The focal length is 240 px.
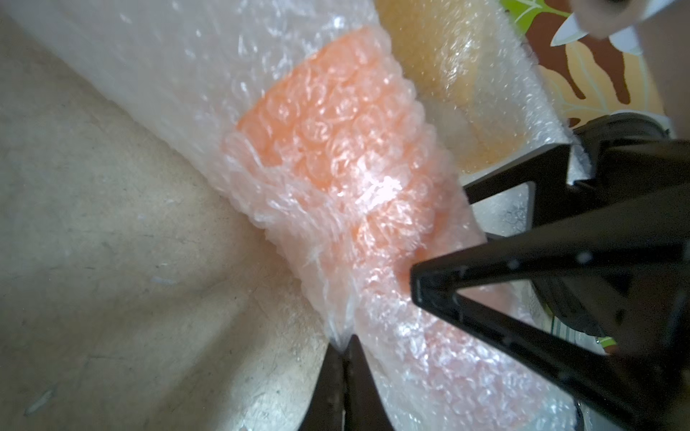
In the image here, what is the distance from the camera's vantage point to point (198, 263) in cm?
11.0

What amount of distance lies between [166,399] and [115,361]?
23 mm

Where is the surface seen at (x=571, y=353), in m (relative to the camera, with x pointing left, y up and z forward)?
(-0.069, -0.040, 0.073)

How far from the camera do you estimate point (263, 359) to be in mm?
117

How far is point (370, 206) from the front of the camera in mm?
88

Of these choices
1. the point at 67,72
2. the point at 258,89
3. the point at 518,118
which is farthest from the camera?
the point at 518,118

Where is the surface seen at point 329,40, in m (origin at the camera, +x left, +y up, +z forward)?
(0.004, 0.047, 0.070)

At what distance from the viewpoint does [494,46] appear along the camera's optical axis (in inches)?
7.34

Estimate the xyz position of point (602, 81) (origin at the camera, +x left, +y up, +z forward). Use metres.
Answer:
(-0.340, 0.161, 0.316)

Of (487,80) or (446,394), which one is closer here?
(446,394)

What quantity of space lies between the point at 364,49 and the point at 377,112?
18mm

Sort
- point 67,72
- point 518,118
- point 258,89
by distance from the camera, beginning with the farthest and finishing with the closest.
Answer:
1. point 518,118
2. point 67,72
3. point 258,89

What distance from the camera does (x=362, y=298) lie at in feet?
0.32

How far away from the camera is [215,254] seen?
0.12m

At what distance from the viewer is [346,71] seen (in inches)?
2.85

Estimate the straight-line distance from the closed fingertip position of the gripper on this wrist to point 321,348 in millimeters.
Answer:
47

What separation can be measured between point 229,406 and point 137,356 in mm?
42

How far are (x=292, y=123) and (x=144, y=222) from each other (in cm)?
7.9

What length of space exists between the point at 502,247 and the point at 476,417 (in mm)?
90

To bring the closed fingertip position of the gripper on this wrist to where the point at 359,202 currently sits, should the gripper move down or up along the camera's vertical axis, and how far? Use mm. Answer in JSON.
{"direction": "up", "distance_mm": 54}

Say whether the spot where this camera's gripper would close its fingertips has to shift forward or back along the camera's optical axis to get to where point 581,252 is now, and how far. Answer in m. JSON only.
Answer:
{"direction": "back", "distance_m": 0.036}

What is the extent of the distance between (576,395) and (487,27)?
220 millimetres

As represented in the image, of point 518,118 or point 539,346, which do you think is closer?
point 539,346

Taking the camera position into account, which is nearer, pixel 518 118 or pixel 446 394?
pixel 446 394

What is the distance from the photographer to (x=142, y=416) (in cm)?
8.9

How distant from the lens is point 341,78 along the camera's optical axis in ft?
0.24

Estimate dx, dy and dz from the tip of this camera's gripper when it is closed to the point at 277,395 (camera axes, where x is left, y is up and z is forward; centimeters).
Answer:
(3.2, -3.3, 2.2)
